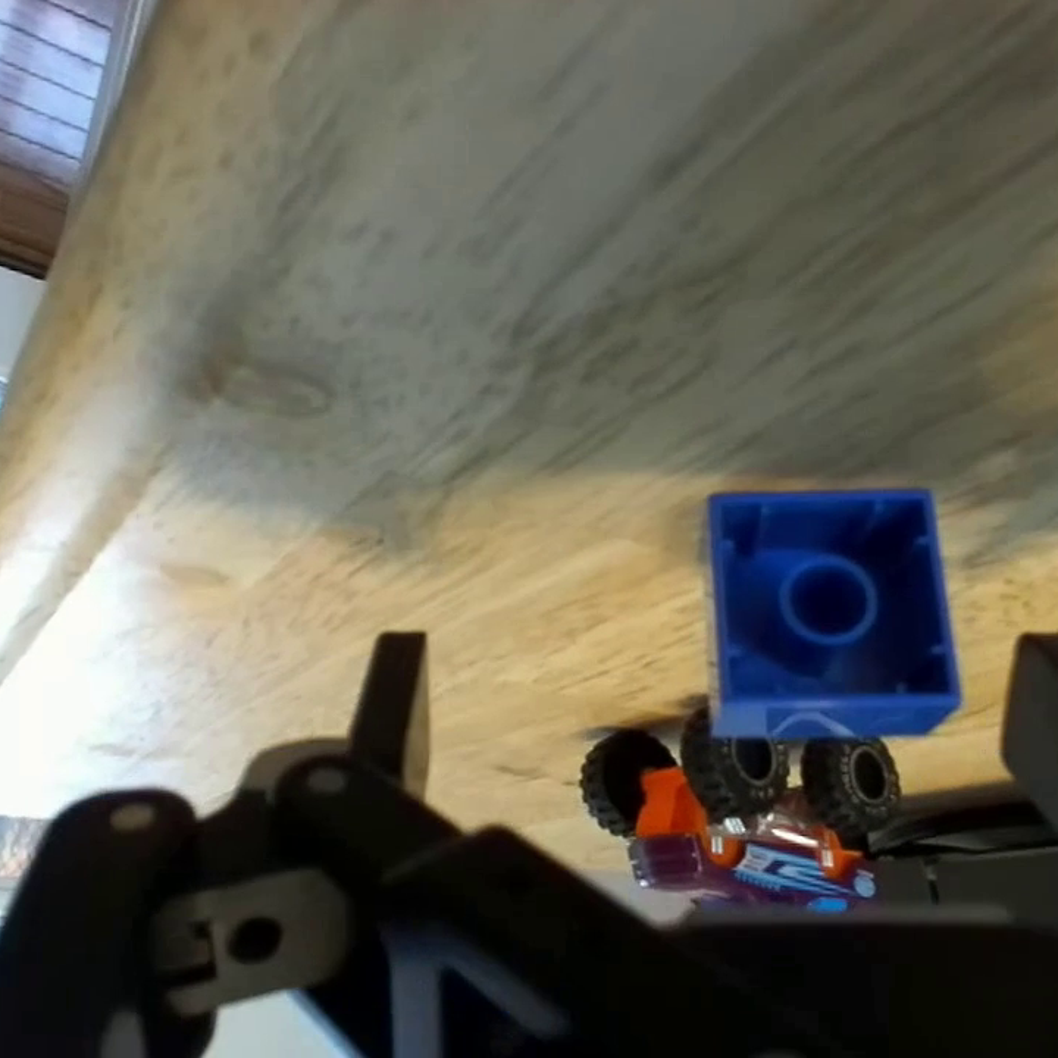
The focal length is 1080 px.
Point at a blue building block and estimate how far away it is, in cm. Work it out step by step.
Location: (836, 651)
Opposite edges: (830, 492), (836, 736)
Size in pixels = √((836 - 830)² + (736 - 492)²) = 244 px
Physical size ≈ 3.5 cm
Depth = focal length · physical size / size in pixels = 1080 · 3.5 / 244 = 15.5 cm
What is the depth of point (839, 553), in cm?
15.8
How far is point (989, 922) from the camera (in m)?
0.095
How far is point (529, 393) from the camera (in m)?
0.134
